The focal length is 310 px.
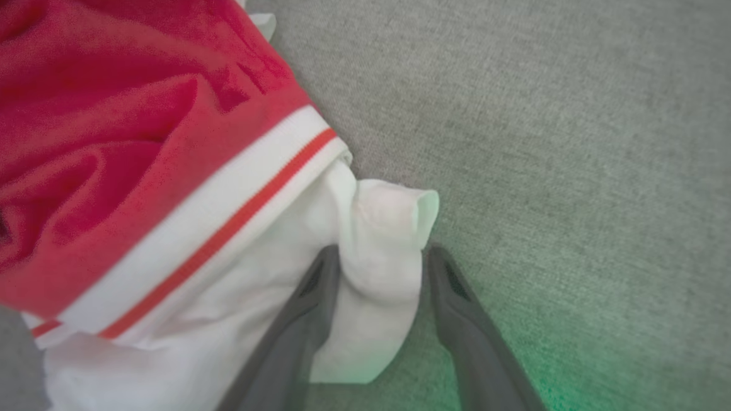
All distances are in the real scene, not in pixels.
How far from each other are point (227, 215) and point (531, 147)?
9.3 centimetres

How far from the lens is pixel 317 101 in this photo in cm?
11.5

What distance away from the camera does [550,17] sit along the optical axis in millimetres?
116

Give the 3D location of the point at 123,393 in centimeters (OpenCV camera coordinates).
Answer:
(-5.9, 4.6, 7.7)

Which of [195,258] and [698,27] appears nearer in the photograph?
[195,258]

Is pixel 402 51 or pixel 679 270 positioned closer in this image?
pixel 679 270

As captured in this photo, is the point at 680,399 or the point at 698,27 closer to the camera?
the point at 680,399

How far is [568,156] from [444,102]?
0.044m

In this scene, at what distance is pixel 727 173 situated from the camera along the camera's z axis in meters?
0.090

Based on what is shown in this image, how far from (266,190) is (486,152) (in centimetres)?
6.9

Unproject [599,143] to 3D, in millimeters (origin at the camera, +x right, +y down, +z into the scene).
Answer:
(76, -20, 97)

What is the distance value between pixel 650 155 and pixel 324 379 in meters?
0.122

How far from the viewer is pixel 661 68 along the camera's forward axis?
10.4 centimetres

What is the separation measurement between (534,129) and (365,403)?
0.099 m

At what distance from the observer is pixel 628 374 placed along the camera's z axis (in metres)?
0.079

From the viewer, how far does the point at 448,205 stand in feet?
0.319

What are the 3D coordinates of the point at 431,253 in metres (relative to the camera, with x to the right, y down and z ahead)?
(0.020, 0.014, 0.091)

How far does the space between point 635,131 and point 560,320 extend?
68 millimetres

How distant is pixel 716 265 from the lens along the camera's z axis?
3.26 inches

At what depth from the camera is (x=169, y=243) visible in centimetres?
7.9

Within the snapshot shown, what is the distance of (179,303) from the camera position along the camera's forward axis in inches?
3.08
